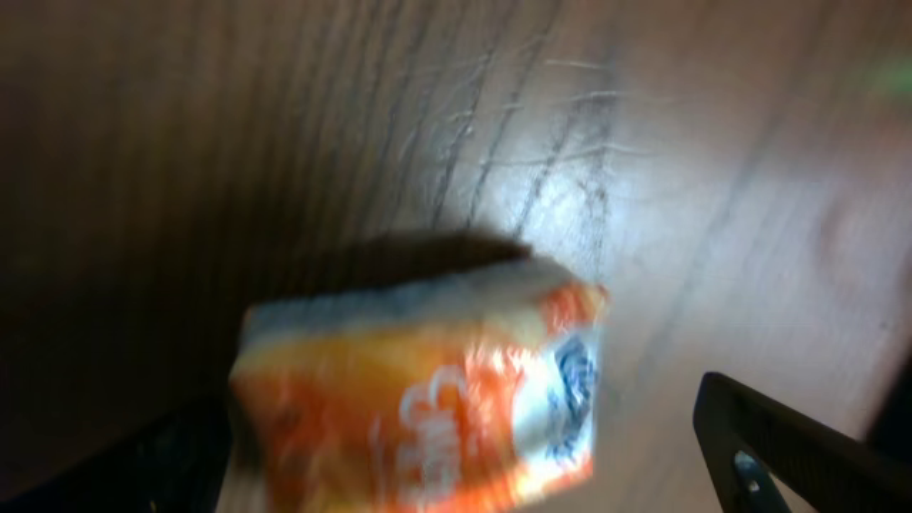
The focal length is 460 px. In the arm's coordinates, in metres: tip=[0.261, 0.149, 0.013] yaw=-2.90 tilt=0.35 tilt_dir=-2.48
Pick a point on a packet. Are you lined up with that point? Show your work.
Packet: pixel (413, 386)
Spot straight below the gripper: (450, 424)
Gap right in the picture ≈ -0.010 m
Gap up in the picture ≈ 0.016 m
Picture right, in the arm's axes = (cos(yaw), sin(yaw)) = (cos(-2.90), sin(-2.90)) = (-0.971, -0.239)
Picture up, in the arm's axes = (-sin(yaw), cos(yaw)) = (0.239, -0.971)
Move = gap right × picture right + gap up × picture up = -0.010 × (-0.971, -0.239) + 0.016 × (0.239, -0.971) = (0.014, -0.013) m
Goal = tip + move = (0.261, 0.149) + (0.014, -0.013) = (0.275, 0.136) m
Length of the move = √(0.014² + (-0.013)²) = 0.019 m
Lined up (within 0.02 m)? 0.019 < 0.02, so yes
